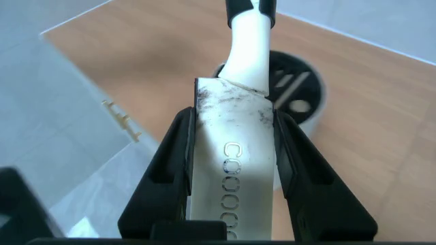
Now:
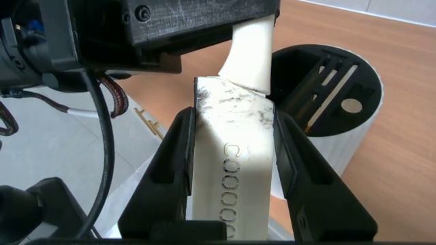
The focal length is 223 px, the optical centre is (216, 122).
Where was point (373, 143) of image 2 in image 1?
[320, 141]
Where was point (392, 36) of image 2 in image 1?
[343, 49]
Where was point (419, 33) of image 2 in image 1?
[364, 49]
